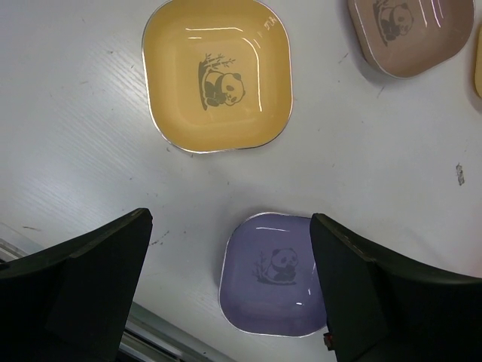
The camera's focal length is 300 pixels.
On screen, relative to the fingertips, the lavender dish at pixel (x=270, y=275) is lower.
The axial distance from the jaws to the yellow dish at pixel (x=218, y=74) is 8 inches.
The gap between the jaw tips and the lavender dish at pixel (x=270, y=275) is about 9 inches.
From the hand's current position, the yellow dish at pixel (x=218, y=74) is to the left.
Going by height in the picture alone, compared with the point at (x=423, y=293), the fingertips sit higher.
